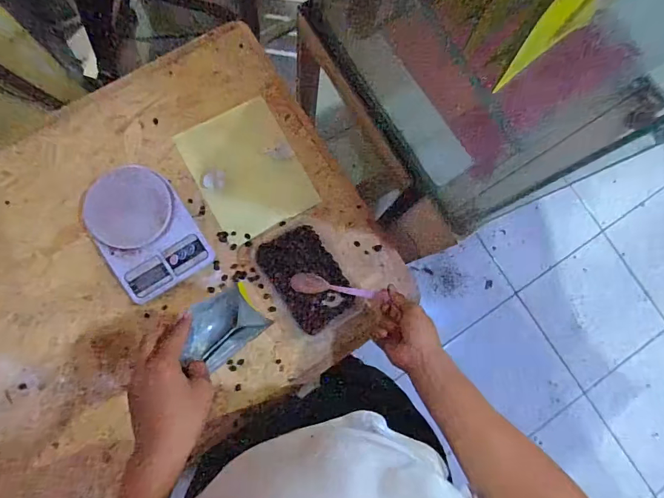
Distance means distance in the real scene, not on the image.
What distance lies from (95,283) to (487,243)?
1.21m

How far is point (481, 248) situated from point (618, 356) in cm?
61.5

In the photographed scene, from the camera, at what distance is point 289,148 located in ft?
2.27

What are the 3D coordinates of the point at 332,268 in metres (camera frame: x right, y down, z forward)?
(0.000, 0.030, 0.669)

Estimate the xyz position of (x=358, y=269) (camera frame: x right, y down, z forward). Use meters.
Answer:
(0.042, 0.032, 0.674)

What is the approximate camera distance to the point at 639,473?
4.542ft

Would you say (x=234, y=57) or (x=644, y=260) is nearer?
(x=234, y=57)

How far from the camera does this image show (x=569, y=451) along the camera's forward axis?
54.82 inches

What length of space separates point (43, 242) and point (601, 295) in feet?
5.27

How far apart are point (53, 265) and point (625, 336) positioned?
170.7cm

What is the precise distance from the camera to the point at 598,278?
58.23 inches

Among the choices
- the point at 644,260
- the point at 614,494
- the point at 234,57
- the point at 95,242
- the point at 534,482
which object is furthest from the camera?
the point at 644,260

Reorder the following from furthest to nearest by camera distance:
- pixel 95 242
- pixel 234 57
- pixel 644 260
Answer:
pixel 644 260
pixel 234 57
pixel 95 242

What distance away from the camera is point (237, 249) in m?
0.67

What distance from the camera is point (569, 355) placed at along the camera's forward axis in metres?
1.43

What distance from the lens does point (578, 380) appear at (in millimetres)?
1424

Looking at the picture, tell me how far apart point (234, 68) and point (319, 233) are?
0.32 m

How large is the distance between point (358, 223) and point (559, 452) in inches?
50.47

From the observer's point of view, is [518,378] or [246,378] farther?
[518,378]

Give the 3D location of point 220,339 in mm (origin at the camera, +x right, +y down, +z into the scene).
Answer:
(-151, 123, 573)

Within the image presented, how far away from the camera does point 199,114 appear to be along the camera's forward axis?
0.71 m

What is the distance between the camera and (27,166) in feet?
2.15

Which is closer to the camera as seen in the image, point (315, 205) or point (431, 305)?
point (315, 205)
